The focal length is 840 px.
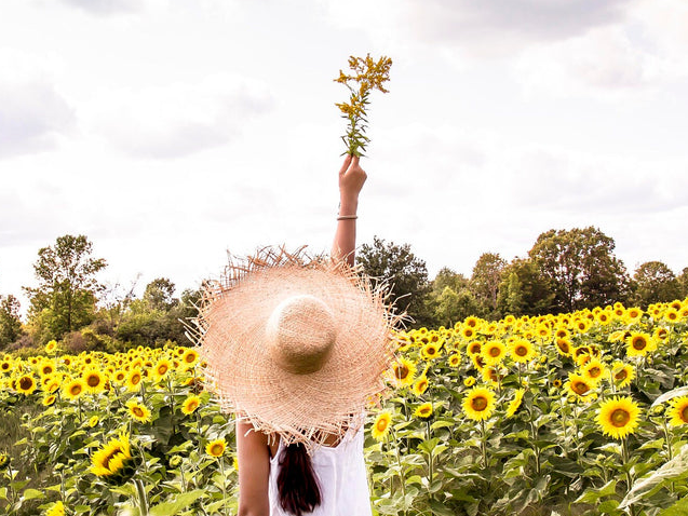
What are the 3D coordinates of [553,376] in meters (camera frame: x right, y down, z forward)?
(2.64, 1.50, 10.91)

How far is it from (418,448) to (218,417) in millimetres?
2393

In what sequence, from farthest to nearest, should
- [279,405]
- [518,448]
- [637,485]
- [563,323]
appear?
[563,323], [518,448], [279,405], [637,485]

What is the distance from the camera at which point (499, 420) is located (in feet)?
28.6

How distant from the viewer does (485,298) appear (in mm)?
48275

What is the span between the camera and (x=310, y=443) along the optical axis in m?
4.10

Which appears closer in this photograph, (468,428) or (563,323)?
(468,428)

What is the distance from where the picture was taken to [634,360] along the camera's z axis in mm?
9647

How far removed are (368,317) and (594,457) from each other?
12.2 feet

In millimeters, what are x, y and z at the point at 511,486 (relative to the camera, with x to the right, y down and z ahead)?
(1459, 2010, 7572)

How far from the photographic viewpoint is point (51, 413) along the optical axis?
10635 mm

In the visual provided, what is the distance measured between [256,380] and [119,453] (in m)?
0.98

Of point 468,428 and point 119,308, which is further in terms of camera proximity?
point 119,308

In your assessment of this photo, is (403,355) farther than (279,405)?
Yes

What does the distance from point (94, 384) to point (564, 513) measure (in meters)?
6.19

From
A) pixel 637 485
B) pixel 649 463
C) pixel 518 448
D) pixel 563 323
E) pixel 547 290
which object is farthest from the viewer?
pixel 547 290

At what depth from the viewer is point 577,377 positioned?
328 inches

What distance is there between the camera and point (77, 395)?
10248 mm

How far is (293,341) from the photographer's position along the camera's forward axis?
381 centimetres

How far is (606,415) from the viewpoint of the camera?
6.32 metres

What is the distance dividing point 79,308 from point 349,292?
51838 millimetres

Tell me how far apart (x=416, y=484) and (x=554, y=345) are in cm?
548

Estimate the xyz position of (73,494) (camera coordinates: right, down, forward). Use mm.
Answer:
(-2308, 2022, 7121)
